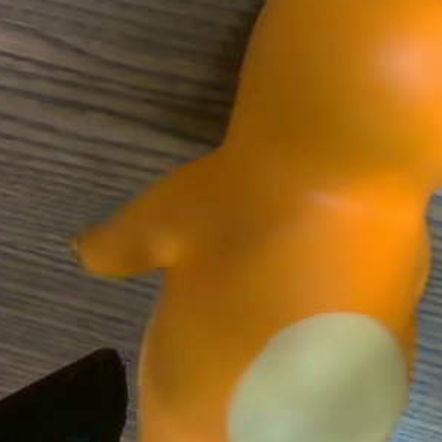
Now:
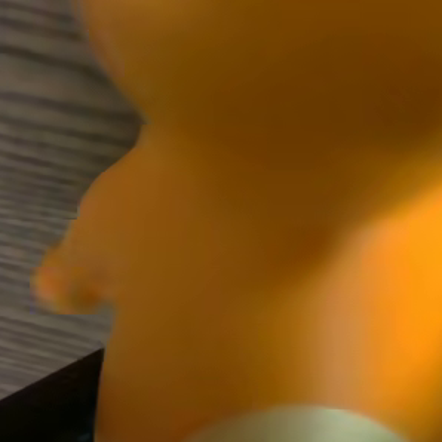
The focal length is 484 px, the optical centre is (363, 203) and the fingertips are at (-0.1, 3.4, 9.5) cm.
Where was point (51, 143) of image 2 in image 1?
[120, 174]
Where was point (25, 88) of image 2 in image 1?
[107, 134]
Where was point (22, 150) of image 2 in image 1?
[100, 179]
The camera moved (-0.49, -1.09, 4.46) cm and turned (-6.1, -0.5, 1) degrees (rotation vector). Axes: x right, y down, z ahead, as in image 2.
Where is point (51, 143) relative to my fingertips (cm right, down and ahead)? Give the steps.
Same point in image 1: (120, 174)
Lens distortion: small
Without the rotation = (120, 174) rotated by (6.1, 0.5, -1) degrees = (122, 126)
Disparity in x = 122 − 51 = 71 px
Pixels from centre = 122 − 363 = -241 px
Depth = (focal length × move right − pixels from centre × move ahead) ÷ disparity = (484 × (-0.49) − (-241) × 4.46) ÷ 71 = (-237.16 − (-1074.86)) ÷ 71 = 837.7 ÷ 71 = 11.8 cm
Right of the camera = (x − centre x) × depth ÷ focal length = (51 − 363) × 11.8 ÷ 484 = -7.6 cm
Down from the camera = (y − centre y) × depth ÷ focal length = (143 − 203) × 11.8 ÷ 484 = -1.5 cm
Offset = (right, down, depth) − fingertips = (-7.6, -1.5, 11.8) − (-0.1, 3.4, 9.5) = (-7.5, -4.9, 2.3) cm
If I closed now, would that point be between the fingertips? no
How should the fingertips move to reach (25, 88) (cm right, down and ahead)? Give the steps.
Same point in image 1: (107, 134)
Lens distortion: small
Without the rotation = (107, 134) rotated by (6.1, 0.5, -1) degrees = (106, 85)
Disparity in x = 106 − 25 = 81 px
Pixels from centre = 106 − 363 = -257 px
Depth = (focal length × move right − pixels from centre × move ahead) ÷ disparity = (484 × (-0.49) − (-257) × 4.46) ÷ 81 = (-237.16 − (-1146.22)) ÷ 81 = 909.06 ÷ 81 = 11.2 cm
Right of the camera = (x − centre x) × depth ÷ focal length = (25 − 363) × 11.2 ÷ 484 = -7.8 cm
Down from the camera = (y − centre y) × depth ÷ focal length = (88 − 203) × 11.2 ÷ 484 = -2.7 cm
Offset = (right, down, depth) − fingertips = (-7.8, -2.7, 11.2) − (-0.1, 3.4, 9.5) = (-7.7, -6.1, 1.7) cm
If I closed now, would that point be between the fingertips? no
